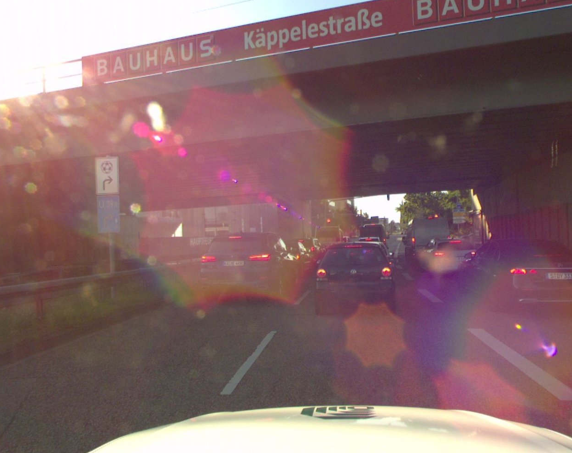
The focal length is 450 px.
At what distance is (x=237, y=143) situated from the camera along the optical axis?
1670cm

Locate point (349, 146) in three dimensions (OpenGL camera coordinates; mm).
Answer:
(2600, 3092, -17374)

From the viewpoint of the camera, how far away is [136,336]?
25.0 ft

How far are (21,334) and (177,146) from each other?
10293 mm

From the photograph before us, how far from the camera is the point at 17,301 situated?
7.32m

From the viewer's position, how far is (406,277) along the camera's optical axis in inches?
640

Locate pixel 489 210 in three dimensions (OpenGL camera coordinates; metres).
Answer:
(15.13, 1.20, -31.43)

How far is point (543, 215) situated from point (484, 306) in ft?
44.5

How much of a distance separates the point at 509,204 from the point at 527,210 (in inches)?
142

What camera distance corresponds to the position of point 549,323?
7.15 m

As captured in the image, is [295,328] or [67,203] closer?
[295,328]

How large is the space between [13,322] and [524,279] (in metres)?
8.55

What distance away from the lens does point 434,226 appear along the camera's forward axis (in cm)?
2268

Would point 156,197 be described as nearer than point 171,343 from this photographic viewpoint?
No

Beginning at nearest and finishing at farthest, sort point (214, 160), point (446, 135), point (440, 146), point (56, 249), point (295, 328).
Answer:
point (295, 328)
point (446, 135)
point (440, 146)
point (214, 160)
point (56, 249)

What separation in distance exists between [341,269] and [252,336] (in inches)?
91.6

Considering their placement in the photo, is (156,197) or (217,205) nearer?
(156,197)

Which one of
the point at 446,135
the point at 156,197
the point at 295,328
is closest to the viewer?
the point at 295,328

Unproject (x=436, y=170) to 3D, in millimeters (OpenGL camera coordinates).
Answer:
(8759, 3144, -24926)

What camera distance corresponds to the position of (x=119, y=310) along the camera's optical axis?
943 cm

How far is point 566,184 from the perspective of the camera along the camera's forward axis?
17241mm

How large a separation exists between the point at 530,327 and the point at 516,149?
14.3 metres

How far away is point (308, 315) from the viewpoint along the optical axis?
28.8 feet
